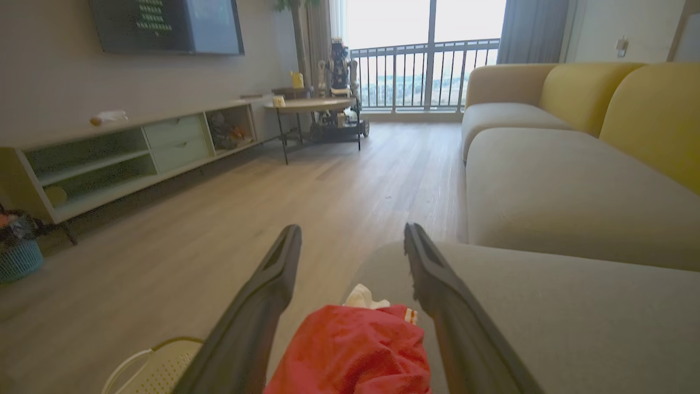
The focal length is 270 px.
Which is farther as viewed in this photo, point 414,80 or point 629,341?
point 414,80

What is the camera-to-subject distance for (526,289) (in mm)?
375

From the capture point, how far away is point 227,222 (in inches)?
55.65

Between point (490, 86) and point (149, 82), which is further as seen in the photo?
point (490, 86)

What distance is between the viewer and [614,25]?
1771 mm

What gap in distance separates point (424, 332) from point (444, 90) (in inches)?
155.51

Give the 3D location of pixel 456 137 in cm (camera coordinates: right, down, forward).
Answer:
(112.1, -74.4, 280.9)

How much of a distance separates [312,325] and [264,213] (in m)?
1.23

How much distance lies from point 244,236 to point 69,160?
1109 millimetres

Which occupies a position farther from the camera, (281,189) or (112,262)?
(281,189)

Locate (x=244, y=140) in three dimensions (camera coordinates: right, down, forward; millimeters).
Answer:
(-942, -597, 2360)

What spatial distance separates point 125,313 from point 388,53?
4004 millimetres

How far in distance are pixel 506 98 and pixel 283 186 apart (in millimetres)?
2195

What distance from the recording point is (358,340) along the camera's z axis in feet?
0.93

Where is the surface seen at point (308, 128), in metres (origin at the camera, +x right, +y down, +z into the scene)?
(-0.503, -0.963, 3.219)

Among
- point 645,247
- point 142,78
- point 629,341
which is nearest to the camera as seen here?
point 629,341

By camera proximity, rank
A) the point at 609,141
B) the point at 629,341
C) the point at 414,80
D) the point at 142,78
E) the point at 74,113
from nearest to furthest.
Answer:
1. the point at 629,341
2. the point at 609,141
3. the point at 74,113
4. the point at 142,78
5. the point at 414,80

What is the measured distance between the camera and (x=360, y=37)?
12.349 ft

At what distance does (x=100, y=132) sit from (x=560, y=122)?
2.52 metres

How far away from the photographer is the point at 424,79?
366.4 cm

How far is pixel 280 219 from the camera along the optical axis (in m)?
1.42

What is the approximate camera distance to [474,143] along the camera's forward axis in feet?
4.65

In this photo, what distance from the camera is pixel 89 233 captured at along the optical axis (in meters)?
1.39
